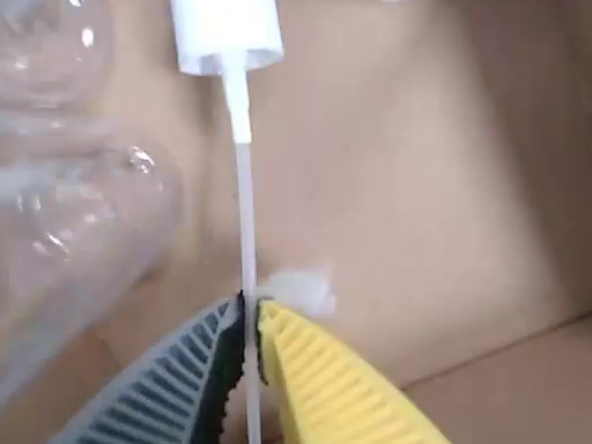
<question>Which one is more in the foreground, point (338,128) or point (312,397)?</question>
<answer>point (312,397)</answer>
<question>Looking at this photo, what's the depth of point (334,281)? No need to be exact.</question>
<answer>13 centimetres</answer>
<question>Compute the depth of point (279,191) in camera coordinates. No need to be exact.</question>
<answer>12 centimetres</answer>
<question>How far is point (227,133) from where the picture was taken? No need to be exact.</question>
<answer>13 centimetres</answer>
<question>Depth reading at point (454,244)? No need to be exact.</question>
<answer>13 centimetres</answer>
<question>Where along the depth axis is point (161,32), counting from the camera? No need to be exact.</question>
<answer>12 centimetres</answer>
